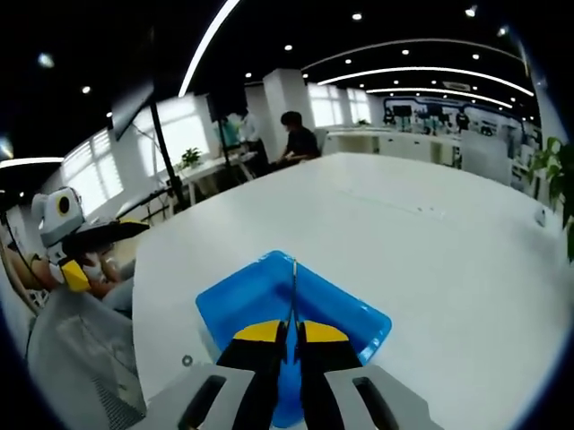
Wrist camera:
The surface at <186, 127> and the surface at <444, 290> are 451.5 cm apart.
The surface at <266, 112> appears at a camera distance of 398.4 cm.
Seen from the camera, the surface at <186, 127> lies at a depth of 322.3 cm.
